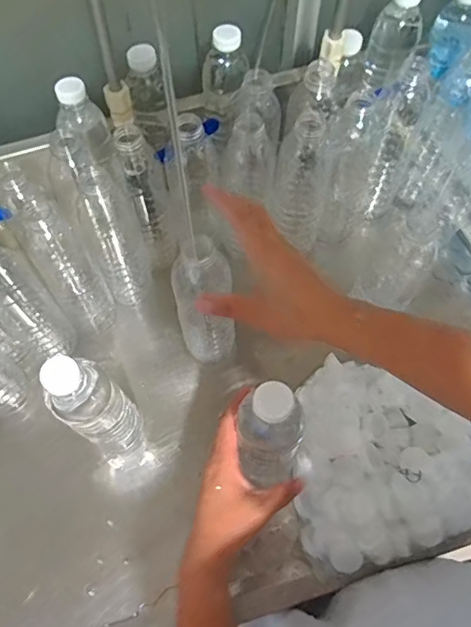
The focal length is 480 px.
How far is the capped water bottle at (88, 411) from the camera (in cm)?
47.5
